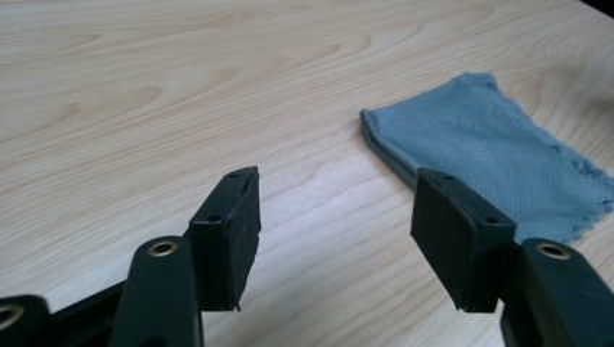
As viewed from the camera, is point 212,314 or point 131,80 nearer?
point 212,314

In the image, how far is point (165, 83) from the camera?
0.189 meters

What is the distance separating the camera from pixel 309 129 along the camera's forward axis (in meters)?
0.186

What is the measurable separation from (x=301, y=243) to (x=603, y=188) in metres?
0.197

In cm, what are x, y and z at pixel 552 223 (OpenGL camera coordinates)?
(13.6, -2.7, -17.2)

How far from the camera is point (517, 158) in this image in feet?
0.653

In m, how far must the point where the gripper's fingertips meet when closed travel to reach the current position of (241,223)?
0.043

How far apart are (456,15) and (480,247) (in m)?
0.319

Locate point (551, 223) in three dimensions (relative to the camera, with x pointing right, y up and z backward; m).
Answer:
(0.135, -0.027, -0.172)

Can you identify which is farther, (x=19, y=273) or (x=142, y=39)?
(x=142, y=39)

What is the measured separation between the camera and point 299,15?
0.261 metres

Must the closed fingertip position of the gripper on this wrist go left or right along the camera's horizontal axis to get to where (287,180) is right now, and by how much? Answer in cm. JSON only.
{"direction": "left", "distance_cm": 2.0}

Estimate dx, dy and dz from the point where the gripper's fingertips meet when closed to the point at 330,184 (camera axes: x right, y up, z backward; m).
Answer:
(0.003, 0.002, -0.051)

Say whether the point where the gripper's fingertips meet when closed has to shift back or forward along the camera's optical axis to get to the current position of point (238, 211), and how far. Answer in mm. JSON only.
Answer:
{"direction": "back", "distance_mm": 37}

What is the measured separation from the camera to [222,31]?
0.754 feet

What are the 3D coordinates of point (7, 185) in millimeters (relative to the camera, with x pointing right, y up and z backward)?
(-130, -5, -136)

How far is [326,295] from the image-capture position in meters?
0.131

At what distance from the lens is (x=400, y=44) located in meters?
0.260

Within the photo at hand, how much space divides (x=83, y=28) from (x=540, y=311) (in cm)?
27.0

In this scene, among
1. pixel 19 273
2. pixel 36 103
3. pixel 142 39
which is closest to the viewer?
pixel 19 273

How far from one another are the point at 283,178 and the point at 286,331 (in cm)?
7.2

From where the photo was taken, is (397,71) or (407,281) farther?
(397,71)

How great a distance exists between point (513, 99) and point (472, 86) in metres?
0.037

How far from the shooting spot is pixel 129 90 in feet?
0.592

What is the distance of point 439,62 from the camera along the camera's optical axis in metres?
0.253

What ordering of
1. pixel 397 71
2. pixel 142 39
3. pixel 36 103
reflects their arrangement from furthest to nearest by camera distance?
pixel 397 71, pixel 142 39, pixel 36 103

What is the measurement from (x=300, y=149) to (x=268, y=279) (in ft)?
0.243
